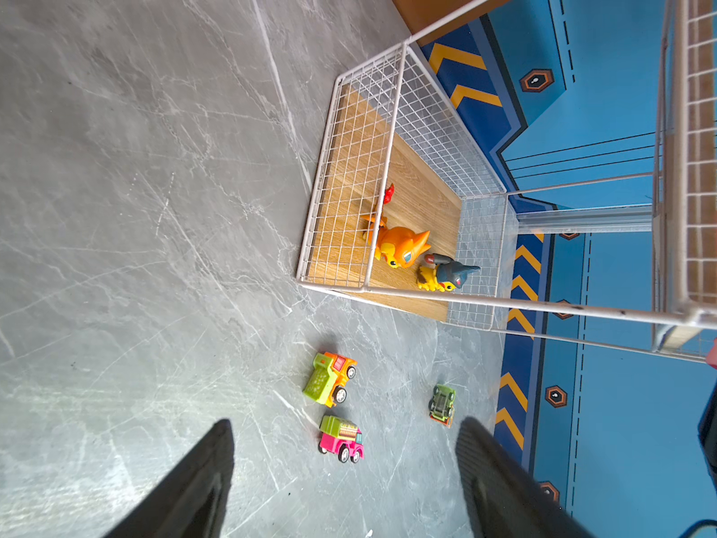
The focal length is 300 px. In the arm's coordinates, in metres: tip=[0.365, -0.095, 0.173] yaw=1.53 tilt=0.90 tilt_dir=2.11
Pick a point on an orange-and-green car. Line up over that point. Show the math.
Orange-and-green car: pixel (333, 366)
Going straight down, the gripper lands at: (170, 341)
Gap right in the image ≈ 0.129 m
Gap up in the image ≈ -0.043 m
Image right, in the arm's axes = (cos(yaw), sin(yaw)) = (cos(1.53), sin(1.53)) = (0.041, 0.999)
Image up, in the arm's axes = (-sin(yaw), cos(yaw)) = (-0.999, 0.041)
Move = gap right × image right + gap up × image up = 0.129 × (0.041, 0.999) + (-0.043) × (-0.999, 0.041) = (0.048, 0.127) m
New position = tip + move = (0.365, -0.095) + (0.048, 0.127) = (0.413, 0.032) m
Distance to move = √(0.048² + 0.127²) = 0.136 m
Lined up to begin with (within 0.02 m)? 0.136 ≥ 0.02, so no
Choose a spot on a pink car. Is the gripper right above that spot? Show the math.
Pink car: pixel (342, 434)
Going straight down, the gripper lands at: (170, 341)
Gap right in the image ≈ 0.140 m
Gap up in the image ≈ -0.107 m
Image right, in the arm's axes = (cos(yaw), sin(yaw)) = (cos(1.53), sin(1.53)) = (0.041, 0.999)
Image up, in the arm's axes = (-sin(yaw), cos(yaw)) = (-0.999, 0.041)
Move = gap right × image right + gap up × image up = 0.140 × (0.041, 0.999) + (-0.107) × (-0.999, 0.041) = (0.113, 0.135) m
New position = tip + move = (0.365, -0.095) + (0.113, 0.135) = (0.478, 0.040) m
Distance to move = √(0.113² + 0.135²) = 0.176 m
Lined up (within 0.02 m)? 0.176 ≥ 0.02, so no
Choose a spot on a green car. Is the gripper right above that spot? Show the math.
Green car: pixel (441, 404)
Going straight down, the gripper lands at: (170, 341)
Gap right in the image ≈ 0.371 m
Gap up in the image ≈ -0.161 m
Image right, in the arm's axes = (cos(yaw), sin(yaw)) = (cos(1.53), sin(1.53)) = (0.041, 0.999)
Image up, in the arm's axes = (-sin(yaw), cos(yaw)) = (-0.999, 0.041)
Move = gap right × image right + gap up × image up = 0.371 × (0.041, 0.999) + (-0.161) × (-0.999, 0.041) = (0.176, 0.364) m
New position = tip + move = (0.365, -0.095) + (0.176, 0.364) = (0.541, 0.269) m
Distance to move = √(0.176² + 0.364²) = 0.404 m
Lined up (within 0.02 m)? 0.404 ≥ 0.02, so no
